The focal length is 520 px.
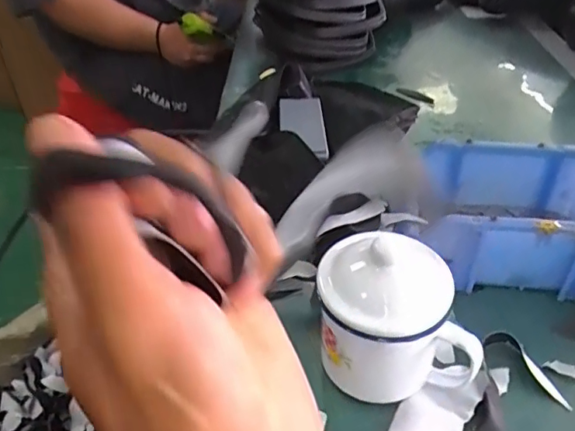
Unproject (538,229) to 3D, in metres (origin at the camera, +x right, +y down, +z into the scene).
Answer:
(0.186, 0.010, 0.385)

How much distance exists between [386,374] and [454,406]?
1.99 inches

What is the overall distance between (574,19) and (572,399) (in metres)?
0.70

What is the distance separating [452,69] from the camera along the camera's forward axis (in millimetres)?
1069

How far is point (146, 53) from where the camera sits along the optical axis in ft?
4.27

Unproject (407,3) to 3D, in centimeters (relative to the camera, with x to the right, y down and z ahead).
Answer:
(23.4, -41.4, 101.8)

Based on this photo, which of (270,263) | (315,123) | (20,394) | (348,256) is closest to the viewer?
(270,263)

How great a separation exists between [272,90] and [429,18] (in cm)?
62.8

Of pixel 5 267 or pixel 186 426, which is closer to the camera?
pixel 186 426

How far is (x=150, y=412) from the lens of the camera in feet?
0.40

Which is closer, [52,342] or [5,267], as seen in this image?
[52,342]

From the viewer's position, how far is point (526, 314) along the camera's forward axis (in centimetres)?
43.7

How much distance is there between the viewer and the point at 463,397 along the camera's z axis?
350mm

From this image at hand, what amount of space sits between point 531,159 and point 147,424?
448 mm

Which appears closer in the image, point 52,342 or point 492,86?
point 52,342

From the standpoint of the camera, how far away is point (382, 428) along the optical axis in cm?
33.8

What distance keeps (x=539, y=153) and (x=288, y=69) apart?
320 millimetres

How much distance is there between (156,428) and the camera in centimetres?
12.2

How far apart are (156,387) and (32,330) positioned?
85.8 centimetres

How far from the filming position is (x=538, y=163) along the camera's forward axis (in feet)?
1.56

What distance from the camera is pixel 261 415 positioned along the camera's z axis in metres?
0.13

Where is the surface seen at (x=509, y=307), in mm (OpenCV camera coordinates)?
(186, 77, 435)

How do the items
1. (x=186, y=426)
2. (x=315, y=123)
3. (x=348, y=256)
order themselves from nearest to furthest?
(x=186, y=426), (x=348, y=256), (x=315, y=123)
